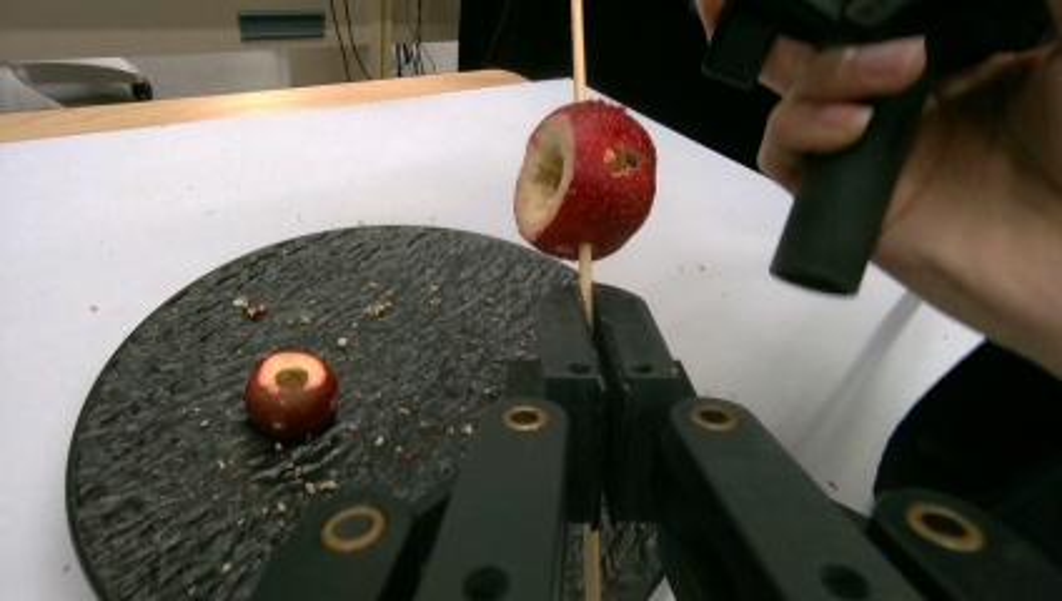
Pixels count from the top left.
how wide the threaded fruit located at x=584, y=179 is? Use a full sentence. The true width of the threaded fruit located at x=584, y=179 is 25 mm.
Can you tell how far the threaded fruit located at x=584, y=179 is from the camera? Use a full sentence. From where the picture was taken, the threaded fruit located at x=584, y=179 is about 84 mm away.
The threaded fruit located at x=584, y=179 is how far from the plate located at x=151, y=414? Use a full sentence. The straight-line distance between the plate located at x=151, y=414 and the threaded fruit located at x=584, y=179 is 168 mm.
